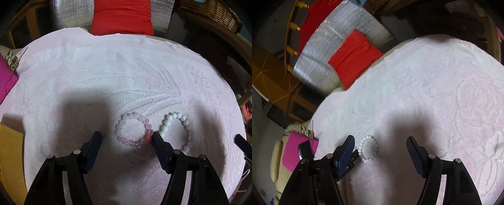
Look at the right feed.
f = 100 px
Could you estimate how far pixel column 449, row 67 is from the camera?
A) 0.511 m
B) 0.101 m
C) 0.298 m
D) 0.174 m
D) 0.174 m
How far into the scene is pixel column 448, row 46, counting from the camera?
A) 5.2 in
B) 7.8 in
B) 7.8 in
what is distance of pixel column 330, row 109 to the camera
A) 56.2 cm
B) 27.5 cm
A) 56.2 cm
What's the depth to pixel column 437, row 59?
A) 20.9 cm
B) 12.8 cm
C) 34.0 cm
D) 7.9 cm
A) 20.9 cm
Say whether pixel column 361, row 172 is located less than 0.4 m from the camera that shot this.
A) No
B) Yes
B) Yes
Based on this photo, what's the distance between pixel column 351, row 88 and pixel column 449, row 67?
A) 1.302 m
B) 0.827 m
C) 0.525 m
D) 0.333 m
C) 0.525 m
